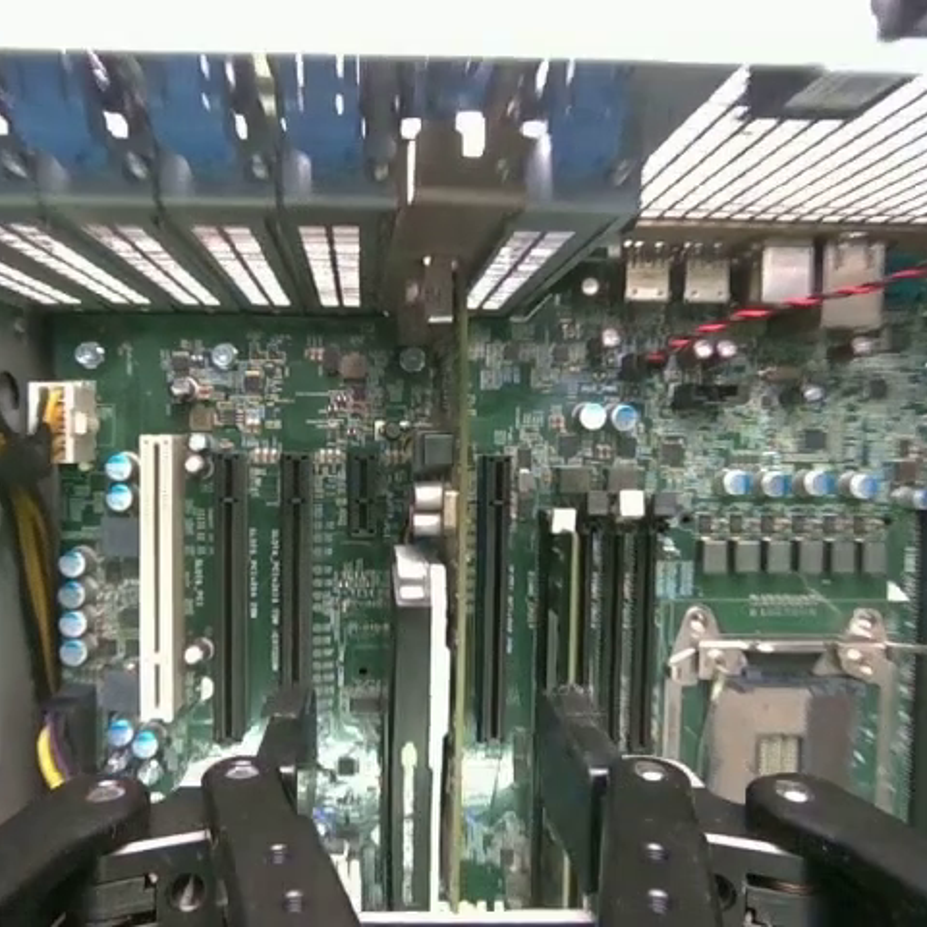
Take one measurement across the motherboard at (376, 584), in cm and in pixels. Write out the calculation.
Physical size ≈ 27.3 cm
Endpoints: (60, 592), (916, 573)
Apparent size = √((916 − 60)² + (592 − 573)²) = 856 px
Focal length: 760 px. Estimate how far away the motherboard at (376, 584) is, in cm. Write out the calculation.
Distance = focal length × physical size / apparent size = 760 × 27.3 / 856 = 24.2 cm
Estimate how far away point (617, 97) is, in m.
0.115
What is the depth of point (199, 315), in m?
0.236
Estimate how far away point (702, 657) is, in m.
0.243
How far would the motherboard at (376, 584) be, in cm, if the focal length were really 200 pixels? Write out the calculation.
Distance = focal length × physical size / apparent size = 200 × 27.3 / 856 = 6.4 cm
